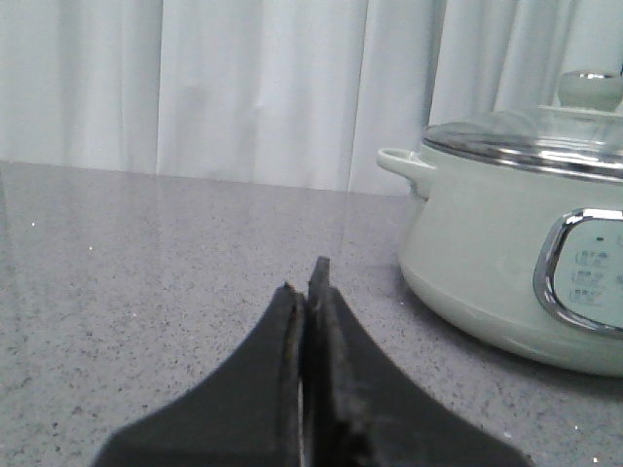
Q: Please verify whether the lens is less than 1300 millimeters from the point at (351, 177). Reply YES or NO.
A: YES
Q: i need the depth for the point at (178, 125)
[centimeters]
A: about 76.1 centimeters
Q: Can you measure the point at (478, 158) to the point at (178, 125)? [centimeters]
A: about 56.0 centimeters
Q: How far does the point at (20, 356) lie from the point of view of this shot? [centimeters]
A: about 28.6 centimeters
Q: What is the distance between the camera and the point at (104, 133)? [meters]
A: about 0.763 meters
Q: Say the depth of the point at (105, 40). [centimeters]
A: about 71.9 centimeters
